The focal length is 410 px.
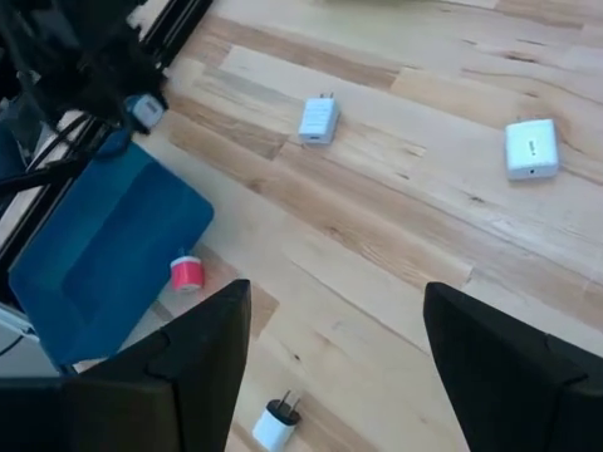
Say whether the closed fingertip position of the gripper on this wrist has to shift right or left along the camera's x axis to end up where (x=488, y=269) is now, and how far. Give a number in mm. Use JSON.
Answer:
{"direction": "right", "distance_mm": 157}

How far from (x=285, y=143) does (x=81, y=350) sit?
1.121ft

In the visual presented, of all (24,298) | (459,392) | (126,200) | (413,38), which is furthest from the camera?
(126,200)

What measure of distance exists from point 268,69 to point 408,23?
19.2cm

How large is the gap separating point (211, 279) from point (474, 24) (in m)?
0.416

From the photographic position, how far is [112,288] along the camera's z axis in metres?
0.547

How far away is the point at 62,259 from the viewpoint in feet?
1.902

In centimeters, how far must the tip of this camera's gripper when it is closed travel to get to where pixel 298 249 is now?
34.2

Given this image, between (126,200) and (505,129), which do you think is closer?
(505,129)

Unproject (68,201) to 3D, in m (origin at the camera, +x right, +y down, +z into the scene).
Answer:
(-0.317, -0.033, 0.550)

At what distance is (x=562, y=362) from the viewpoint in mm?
63

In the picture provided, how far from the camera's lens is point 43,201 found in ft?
2.134

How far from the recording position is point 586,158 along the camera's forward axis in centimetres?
35.9

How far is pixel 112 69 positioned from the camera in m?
0.346

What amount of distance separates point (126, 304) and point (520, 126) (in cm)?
45.8

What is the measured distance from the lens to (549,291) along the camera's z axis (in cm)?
33.8

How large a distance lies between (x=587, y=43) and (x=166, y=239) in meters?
0.483

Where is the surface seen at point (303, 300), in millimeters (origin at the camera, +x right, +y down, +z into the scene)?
(2, 79, 428)

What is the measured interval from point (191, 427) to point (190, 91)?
0.619 metres

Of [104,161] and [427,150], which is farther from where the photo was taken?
[104,161]

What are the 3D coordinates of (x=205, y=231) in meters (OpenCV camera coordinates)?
(-0.121, 0.007, 0.514)

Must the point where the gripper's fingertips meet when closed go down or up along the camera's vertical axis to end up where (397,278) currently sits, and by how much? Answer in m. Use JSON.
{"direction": "down", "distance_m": 0.031}

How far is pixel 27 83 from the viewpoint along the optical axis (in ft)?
1.012

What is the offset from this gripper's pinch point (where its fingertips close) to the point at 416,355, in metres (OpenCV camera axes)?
(0.093, 0.098, 0.256)

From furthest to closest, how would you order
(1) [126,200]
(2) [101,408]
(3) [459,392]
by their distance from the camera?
(1) [126,200] → (3) [459,392] → (2) [101,408]

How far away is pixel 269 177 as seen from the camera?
0.500 metres

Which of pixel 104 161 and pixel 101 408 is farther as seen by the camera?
pixel 104 161
